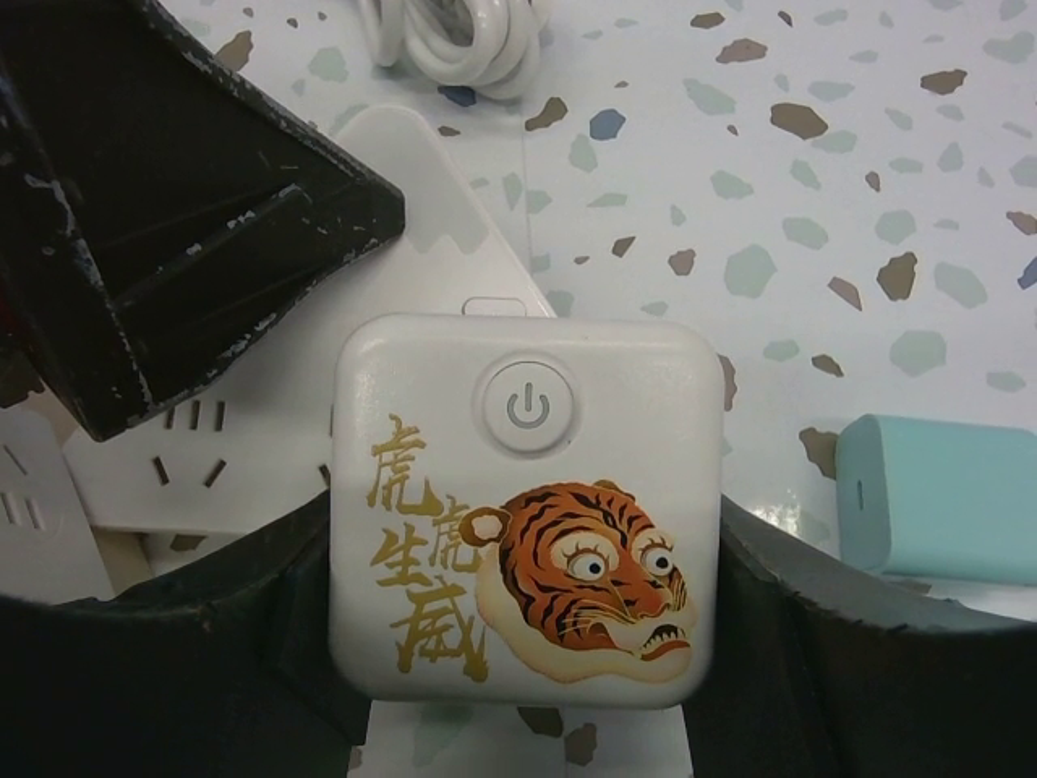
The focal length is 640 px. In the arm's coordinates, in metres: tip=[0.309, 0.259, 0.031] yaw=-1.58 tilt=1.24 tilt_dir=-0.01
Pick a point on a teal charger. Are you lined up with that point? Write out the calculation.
Teal charger: pixel (948, 495)
Spot straight below the gripper: (525, 475)
Error right in the image ~ 0.105 m
Error up in the image ~ -0.003 m
Image right, in the arm's axes = (cos(yaw), sin(yaw)) = (cos(-1.58), sin(-1.58)) = (-0.009, -1.000)
Image up, in the arm's axes = (-sin(yaw), cos(yaw)) = (1.000, -0.009)
Move = error right * image right + error up * image up = 0.105 * (-0.009, -1.000) + (-0.003) * (1.000, -0.009) = (-0.004, -0.105) m
Target = tip + move = (0.309, 0.259) + (-0.004, -0.105) = (0.305, 0.154) m
Length of the move = sqrt((-0.004)**2 + (-0.105)**2) = 0.105 m
Lined up (within 0.02 m)? 0.105 >= 0.02, so no
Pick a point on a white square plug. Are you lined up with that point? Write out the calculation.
White square plug: pixel (529, 511)
Spot straight below the gripper: (525, 475)
Error right in the image ~ 0.001 m
Error up in the image ~ -0.019 m
Image right, in the arm's axes = (cos(yaw), sin(yaw)) = (cos(-1.58), sin(-1.58)) = (-0.009, -1.000)
Image up, in the arm's axes = (-sin(yaw), cos(yaw)) = (1.000, -0.009)
Move = error right * image right + error up * image up = 0.001 * (-0.009, -1.000) + (-0.019) * (1.000, -0.009) = (-0.019, -0.001) m
Target = tip + move = (0.309, 0.259) + (-0.019, -0.001) = (0.290, 0.258) m
Length of the move = sqrt((-0.019)**2 + (-0.001)**2) = 0.019 m
Lined up (within 0.02 m)? 0.019 < 0.02, so yes
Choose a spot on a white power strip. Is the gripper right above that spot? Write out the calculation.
White power strip: pixel (187, 470)
Spot straight below the gripper: (525, 475)
Error right in the image ~ -0.083 m
Error up in the image ~ 0.002 m
Image right, in the arm's axes = (cos(yaw), sin(yaw)) = (cos(-1.58), sin(-1.58)) = (-0.009, -1.000)
Image up, in the arm's axes = (-sin(yaw), cos(yaw)) = (1.000, -0.009)
Move = error right * image right + error up * image up = -0.083 * (-0.009, -1.000) + 0.002 * (1.000, -0.009) = (0.003, 0.083) m
Target = tip + move = (0.309, 0.259) + (0.003, 0.083) = (0.312, 0.342) m
Length of the move = sqrt(0.003**2 + 0.083**2) = 0.083 m
Lined up (within 0.02 m)? 0.083 >= 0.02, so no
